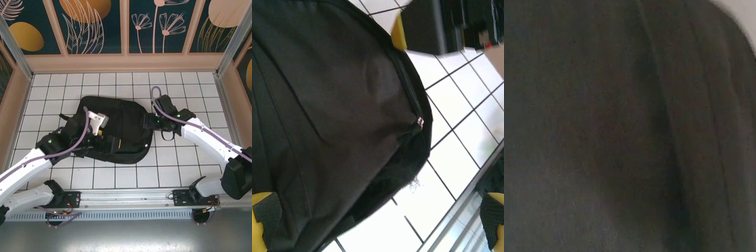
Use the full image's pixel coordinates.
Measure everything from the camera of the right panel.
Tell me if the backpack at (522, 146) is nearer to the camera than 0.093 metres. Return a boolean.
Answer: false
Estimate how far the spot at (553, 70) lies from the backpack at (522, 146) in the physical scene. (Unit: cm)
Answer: It comes to 3.1 centimetres.
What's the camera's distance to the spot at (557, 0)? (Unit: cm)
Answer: About 18.4 centimetres.
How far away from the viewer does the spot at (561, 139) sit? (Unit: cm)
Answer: 17.8 centimetres, roughly.
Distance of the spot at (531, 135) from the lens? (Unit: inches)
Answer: About 7.2 inches.
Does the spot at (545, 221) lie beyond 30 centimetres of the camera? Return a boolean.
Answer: false
